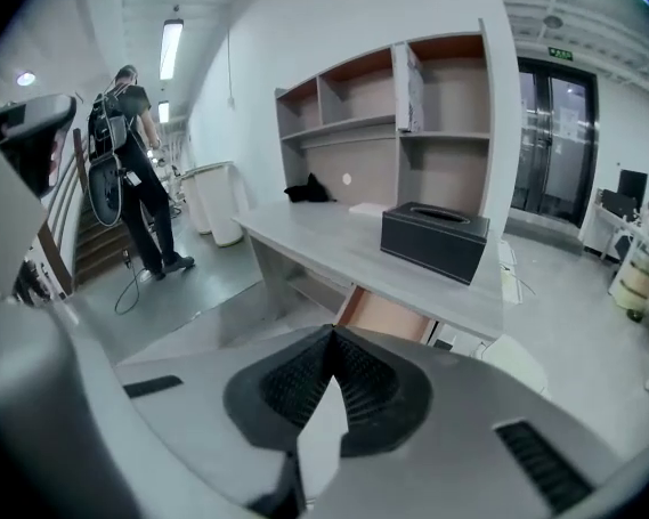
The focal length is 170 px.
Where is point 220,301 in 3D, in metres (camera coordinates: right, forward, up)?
(-0.605, 0.926, -0.253)

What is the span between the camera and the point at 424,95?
14.08 inches

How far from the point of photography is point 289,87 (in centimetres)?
72.2

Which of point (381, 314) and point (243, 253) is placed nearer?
point (381, 314)

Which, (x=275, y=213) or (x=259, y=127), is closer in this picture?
(x=275, y=213)

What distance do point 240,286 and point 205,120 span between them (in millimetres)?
2841

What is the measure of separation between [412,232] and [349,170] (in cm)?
56.1

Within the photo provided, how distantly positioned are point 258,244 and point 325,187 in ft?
1.55

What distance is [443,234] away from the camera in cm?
25.7

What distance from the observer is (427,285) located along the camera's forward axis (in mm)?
274

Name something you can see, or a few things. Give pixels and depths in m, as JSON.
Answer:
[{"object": "drawer", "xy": [391, 314], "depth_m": 0.390}]

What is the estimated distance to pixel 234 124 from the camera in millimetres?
1342

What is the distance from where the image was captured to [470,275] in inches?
9.67

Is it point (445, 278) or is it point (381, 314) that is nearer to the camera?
point (445, 278)

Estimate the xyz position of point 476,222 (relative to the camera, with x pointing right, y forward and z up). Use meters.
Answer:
(0.289, 0.255, 0.065)

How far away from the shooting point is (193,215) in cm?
188.5

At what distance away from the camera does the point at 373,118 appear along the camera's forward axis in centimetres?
42.6

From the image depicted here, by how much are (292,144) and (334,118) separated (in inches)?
12.95
